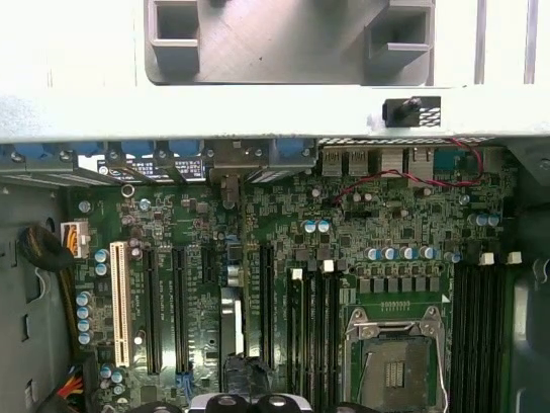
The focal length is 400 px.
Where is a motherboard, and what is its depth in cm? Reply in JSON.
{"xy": [319, 275], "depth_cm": 28.3}
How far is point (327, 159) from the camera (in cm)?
26.3
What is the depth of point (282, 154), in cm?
16.9
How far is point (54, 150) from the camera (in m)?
0.165
